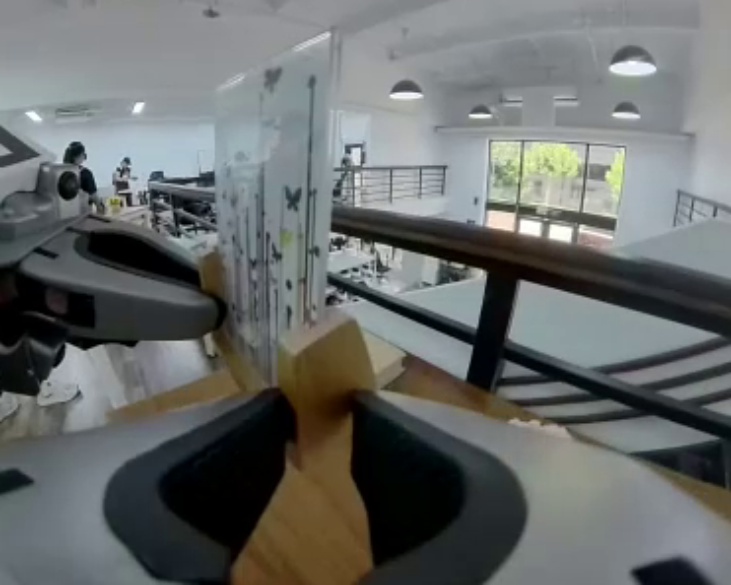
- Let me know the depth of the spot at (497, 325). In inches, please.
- It's about 23.3 in away.
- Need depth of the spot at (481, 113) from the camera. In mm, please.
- That's 5466 mm.
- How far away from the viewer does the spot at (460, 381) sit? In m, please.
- About 0.602 m.
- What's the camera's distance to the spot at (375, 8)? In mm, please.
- Roughly 3411 mm.
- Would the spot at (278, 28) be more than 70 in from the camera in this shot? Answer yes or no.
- Yes
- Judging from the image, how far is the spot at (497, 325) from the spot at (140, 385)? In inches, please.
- I get 72.9 in.
